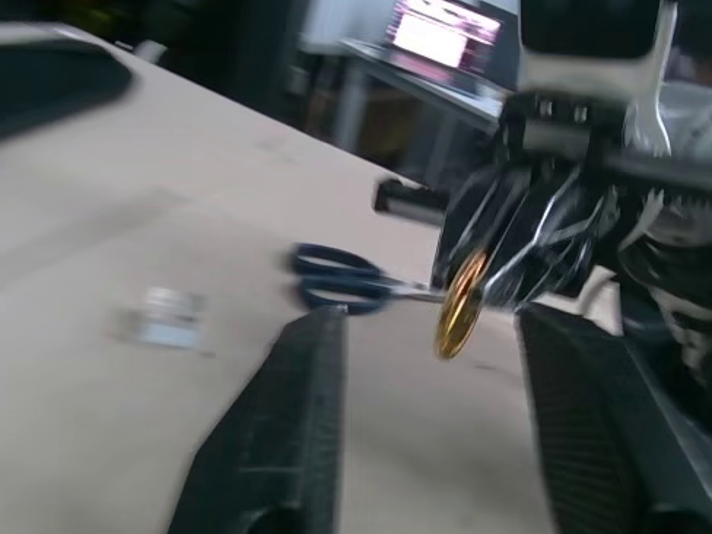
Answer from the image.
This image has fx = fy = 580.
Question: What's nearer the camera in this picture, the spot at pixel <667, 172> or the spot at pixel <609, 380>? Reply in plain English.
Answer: Depth-wise, of the spot at pixel <667, 172> and the spot at pixel <609, 380>, the nearer is the spot at pixel <609, 380>.

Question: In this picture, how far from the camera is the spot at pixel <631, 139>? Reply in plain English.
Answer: In this image, the depth of the spot at pixel <631, 139> is roughly 0.18 m.

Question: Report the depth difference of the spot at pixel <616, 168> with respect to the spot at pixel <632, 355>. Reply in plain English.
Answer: From the viewpoint, the spot at pixel <616, 168> is farther than the spot at pixel <632, 355> by approximately 0.08 m.

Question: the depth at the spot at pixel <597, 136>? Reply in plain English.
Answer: Measured from the camera, the spot at pixel <597, 136> is 0.16 m away.

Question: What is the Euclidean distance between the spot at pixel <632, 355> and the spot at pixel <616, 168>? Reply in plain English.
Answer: The 3D distance between the spot at pixel <632, 355> and the spot at pixel <616, 168> comes to 0.10 m.

